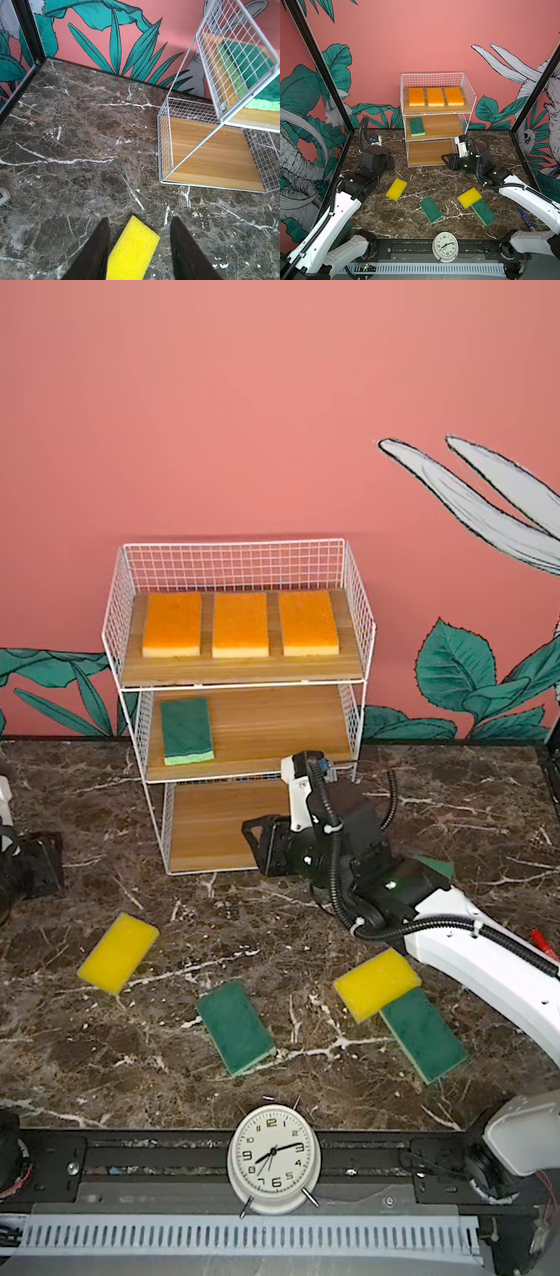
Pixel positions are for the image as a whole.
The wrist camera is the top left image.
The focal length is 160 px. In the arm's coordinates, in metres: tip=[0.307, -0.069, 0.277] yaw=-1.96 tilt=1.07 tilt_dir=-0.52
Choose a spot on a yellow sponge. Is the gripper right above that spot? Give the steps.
Yellow sponge: pixel (132, 247)
Going straight down, the gripper lands at: (107, 240)
Gap right in the image ≈ 0.046 m
Gap up in the image ≈ -0.010 m
Image right, in the arm's axes = (cos(yaw), sin(yaw)) = (cos(-1.96), sin(-1.96)) = (-0.379, -0.925)
Image up, in the arm's axes = (-sin(yaw), cos(yaw)) = (0.925, -0.379)
Move = gap right · image right + gap up · image up = 0.046 · (-0.379, -0.925) + (-0.010) · (0.925, -0.379) = (-0.027, -0.039) m
Goal = tip + move = (0.307, -0.069) + (-0.027, -0.039) = (0.280, -0.108) m
Distance to move = √((-0.027)² + (-0.039)²) = 0.047 m
Lined up (within 0.02 m)? 0.047 ≥ 0.02, so no
